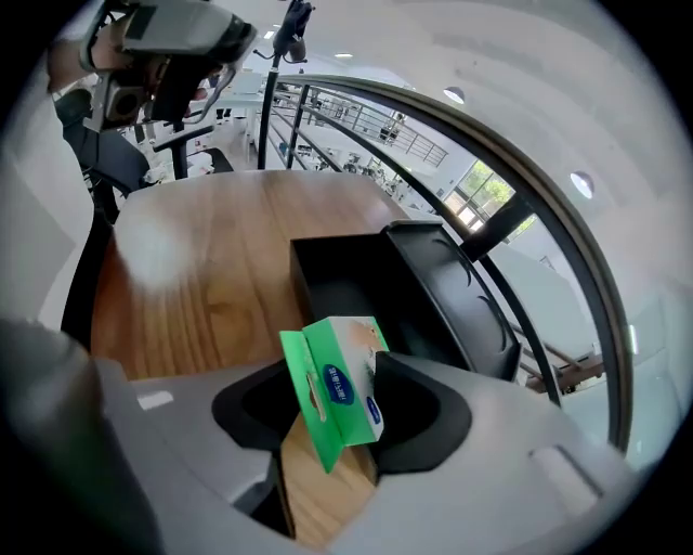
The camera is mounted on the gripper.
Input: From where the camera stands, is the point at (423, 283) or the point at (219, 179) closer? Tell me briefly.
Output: Looks like the point at (423, 283).
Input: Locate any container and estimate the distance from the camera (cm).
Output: (356, 285), 21.5 centimetres
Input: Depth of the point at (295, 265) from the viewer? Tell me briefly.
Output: Depth: 15.0 centimetres.
